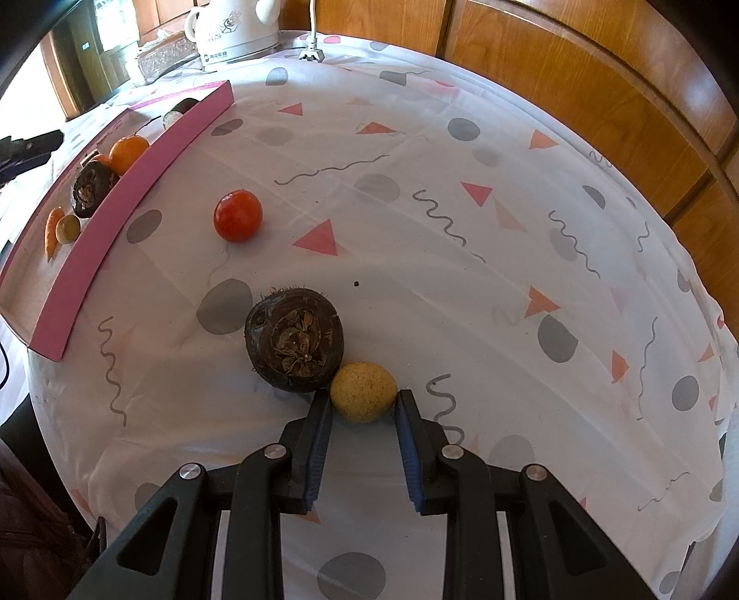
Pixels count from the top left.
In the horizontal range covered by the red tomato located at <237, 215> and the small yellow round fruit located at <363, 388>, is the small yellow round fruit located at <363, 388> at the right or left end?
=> right
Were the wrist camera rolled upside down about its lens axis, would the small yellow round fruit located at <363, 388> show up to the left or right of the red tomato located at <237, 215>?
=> left
